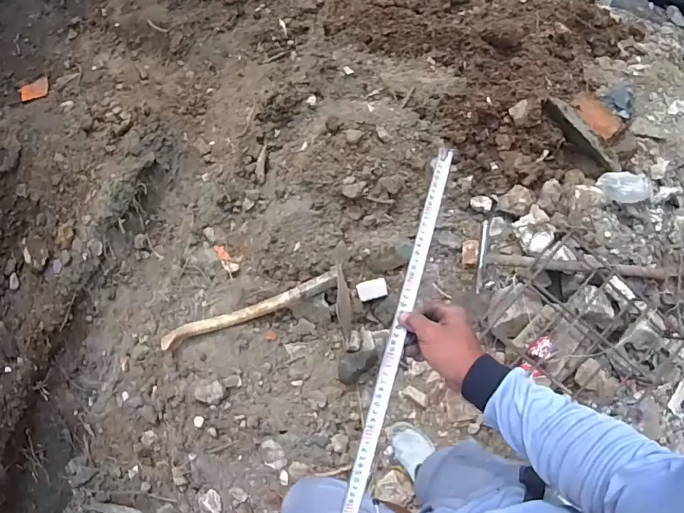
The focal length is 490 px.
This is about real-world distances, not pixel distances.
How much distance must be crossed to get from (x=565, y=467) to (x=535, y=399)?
79 millimetres

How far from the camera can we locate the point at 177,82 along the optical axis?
6.176 feet

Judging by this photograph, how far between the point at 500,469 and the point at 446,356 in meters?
0.254

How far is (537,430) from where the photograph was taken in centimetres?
44.3

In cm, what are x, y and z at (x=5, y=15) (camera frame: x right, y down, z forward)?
(-206.6, -129.6, 209.4)

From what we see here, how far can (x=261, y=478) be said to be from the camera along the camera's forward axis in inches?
52.27

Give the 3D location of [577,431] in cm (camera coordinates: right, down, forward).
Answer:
(22.2, 17.9, 41.5)

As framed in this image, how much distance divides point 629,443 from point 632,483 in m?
0.060

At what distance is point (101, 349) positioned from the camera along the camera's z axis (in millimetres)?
1646

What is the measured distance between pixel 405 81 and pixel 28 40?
2048 mm

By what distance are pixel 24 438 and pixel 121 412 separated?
561 mm

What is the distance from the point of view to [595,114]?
4.471 ft

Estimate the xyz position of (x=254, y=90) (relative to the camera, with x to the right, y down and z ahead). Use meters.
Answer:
(-0.365, -0.652, 1.846)

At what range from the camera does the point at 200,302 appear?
1531 mm

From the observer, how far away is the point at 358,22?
161.4 centimetres

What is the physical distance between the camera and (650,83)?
150.2 cm

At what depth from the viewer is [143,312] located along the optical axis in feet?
4.998

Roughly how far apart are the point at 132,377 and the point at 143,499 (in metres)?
0.416
